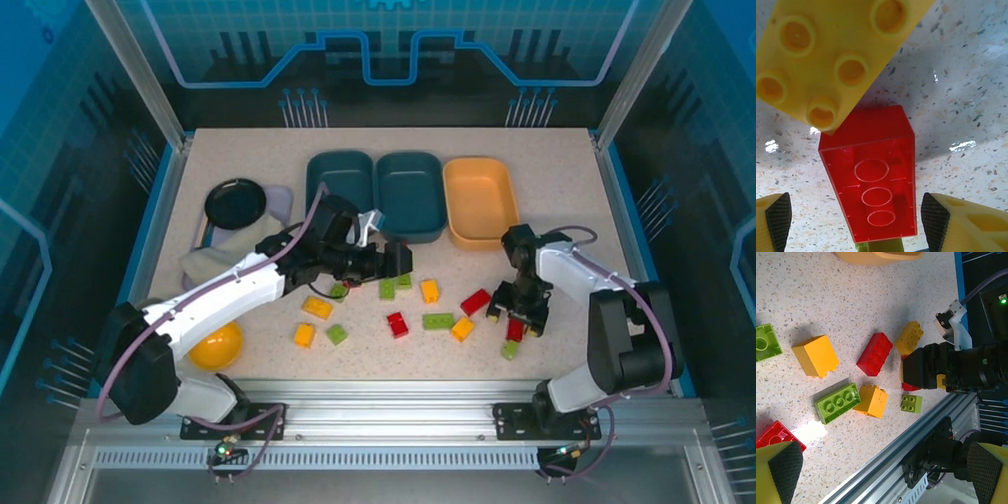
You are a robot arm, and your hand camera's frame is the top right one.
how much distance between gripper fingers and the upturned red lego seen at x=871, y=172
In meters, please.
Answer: 0.023 m
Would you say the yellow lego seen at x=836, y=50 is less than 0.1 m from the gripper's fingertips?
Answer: Yes
